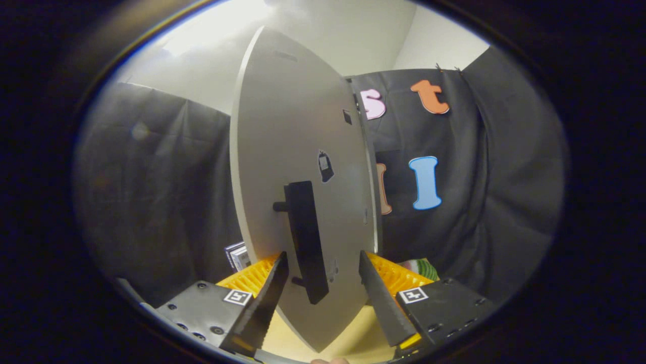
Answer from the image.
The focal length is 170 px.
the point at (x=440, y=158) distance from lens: 64.4 cm
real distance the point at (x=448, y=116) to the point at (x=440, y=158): 26.1 cm
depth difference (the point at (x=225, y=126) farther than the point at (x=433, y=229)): 25.4 cm
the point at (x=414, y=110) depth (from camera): 65.3 cm
